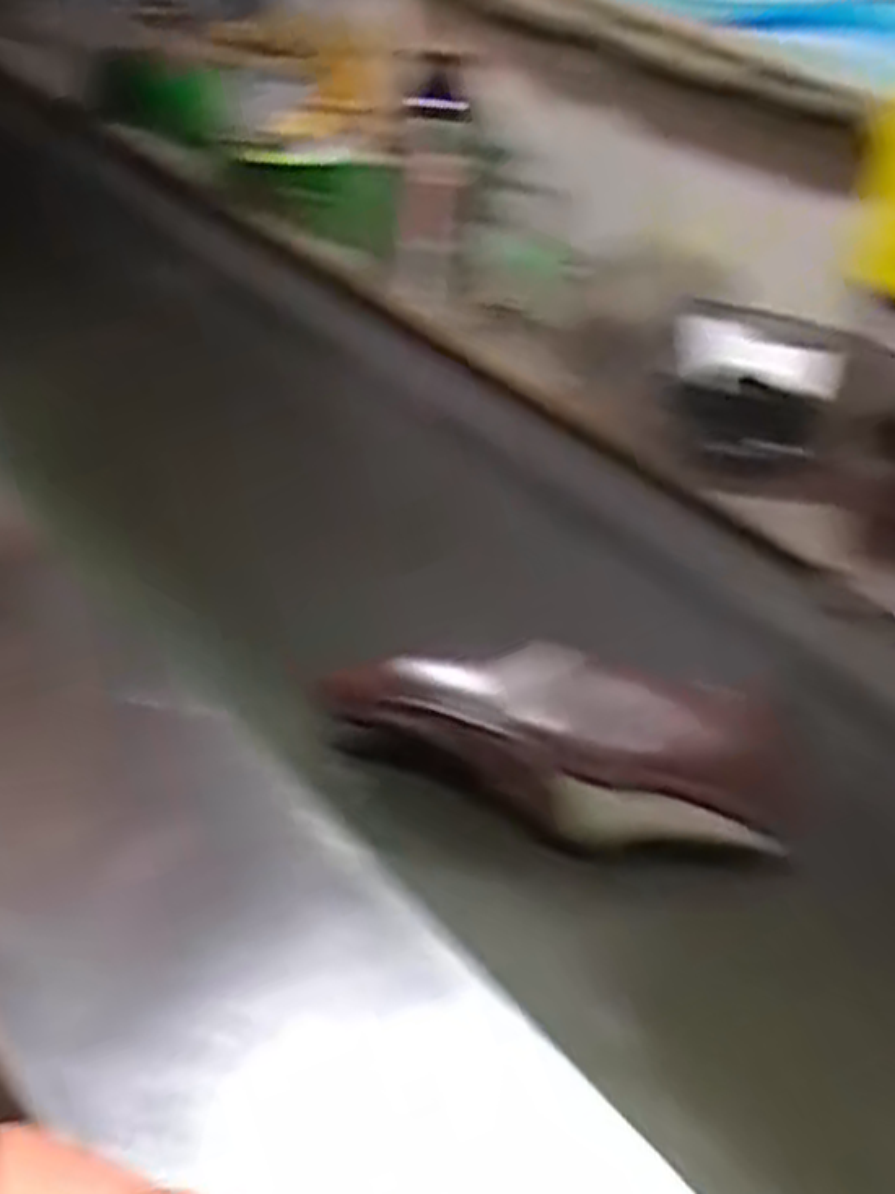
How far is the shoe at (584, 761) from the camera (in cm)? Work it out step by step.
Opposite edges: (325, 685), (786, 802)
True span across the line of sight ≈ 29.9 cm
Apparent span = √((786 - 325)² + (802 - 685)²) = 476 px
Focal length ≈ 1260 px
Depth = focal length · true span / apparent span = 1260 · 29.9 / 476 = 79.1 cm
